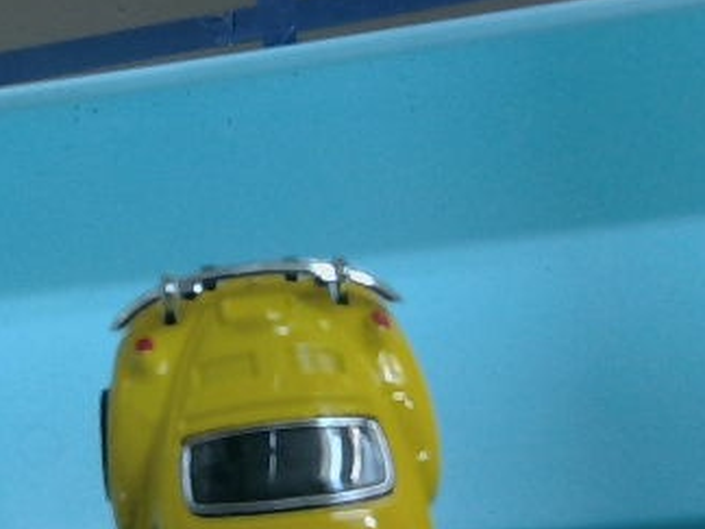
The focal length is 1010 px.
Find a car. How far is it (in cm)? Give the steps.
Pixel: (275, 447)
Edge pixels: (118, 524), (429, 514)
Apparent size = √((429 - 118)² + (524 - 514)²) = 311 px
Physical size ≈ 4.2 cm
Distance = focal length · physical size / apparent size = 1010 · 4.2 / 311 = 13.6 cm
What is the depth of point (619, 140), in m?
0.290
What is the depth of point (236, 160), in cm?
30.4
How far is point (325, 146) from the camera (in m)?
0.300
